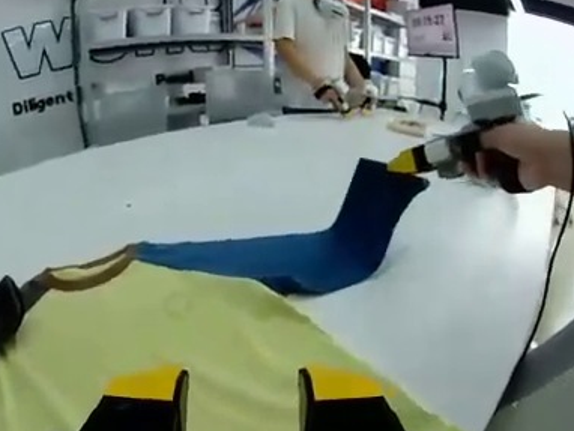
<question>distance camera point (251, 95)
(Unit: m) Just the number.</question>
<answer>2.48</answer>
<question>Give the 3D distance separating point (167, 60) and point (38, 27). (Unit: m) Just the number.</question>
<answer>1.25</answer>
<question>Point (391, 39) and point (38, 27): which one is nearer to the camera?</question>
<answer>point (38, 27)</answer>
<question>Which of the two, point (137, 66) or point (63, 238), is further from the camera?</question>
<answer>point (137, 66)</answer>
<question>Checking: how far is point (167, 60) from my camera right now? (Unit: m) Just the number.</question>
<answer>2.53</answer>
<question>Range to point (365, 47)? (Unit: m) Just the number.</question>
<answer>3.39</answer>
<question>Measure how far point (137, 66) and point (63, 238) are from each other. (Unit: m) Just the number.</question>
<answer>2.54</answer>
